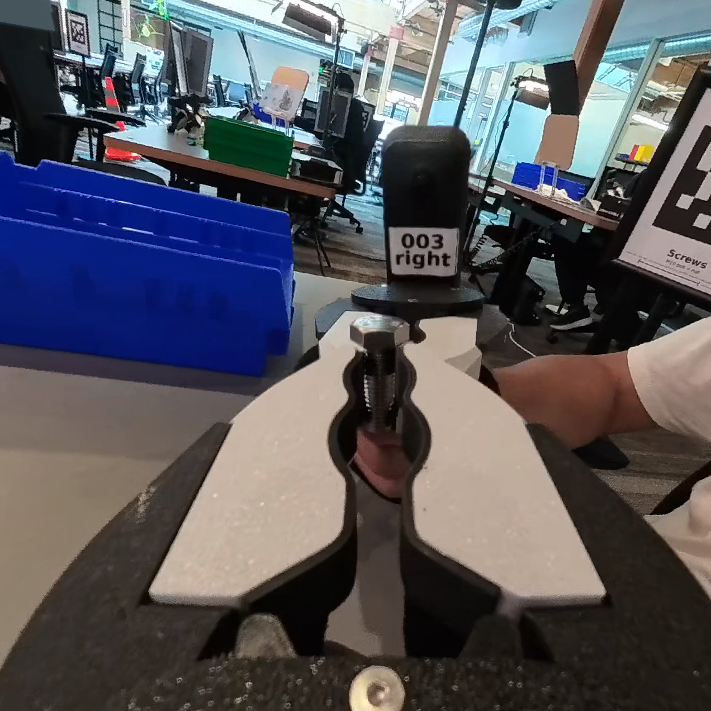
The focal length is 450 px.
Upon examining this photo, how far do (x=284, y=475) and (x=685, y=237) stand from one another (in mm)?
857

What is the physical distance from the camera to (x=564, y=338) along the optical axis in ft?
9.815

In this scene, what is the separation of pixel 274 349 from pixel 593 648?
0.350 meters

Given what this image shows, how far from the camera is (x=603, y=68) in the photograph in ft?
16.027

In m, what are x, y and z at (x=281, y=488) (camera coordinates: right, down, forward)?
(-0.013, 0.024, 0.079)

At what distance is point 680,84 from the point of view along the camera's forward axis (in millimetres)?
4253

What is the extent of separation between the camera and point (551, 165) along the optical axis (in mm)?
2360

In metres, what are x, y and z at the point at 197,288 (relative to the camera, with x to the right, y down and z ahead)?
(-0.117, -0.047, 0.350)

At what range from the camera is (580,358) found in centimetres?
44.8

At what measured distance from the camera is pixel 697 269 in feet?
2.302

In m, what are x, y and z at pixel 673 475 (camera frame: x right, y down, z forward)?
(1.283, 0.494, 1.704)

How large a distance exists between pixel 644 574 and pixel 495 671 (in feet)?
0.098

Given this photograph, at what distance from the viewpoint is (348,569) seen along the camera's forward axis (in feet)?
0.240

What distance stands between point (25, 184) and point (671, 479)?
2095mm

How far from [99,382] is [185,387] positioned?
0.193 ft

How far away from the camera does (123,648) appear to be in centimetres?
5.6

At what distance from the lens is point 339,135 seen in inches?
141.34
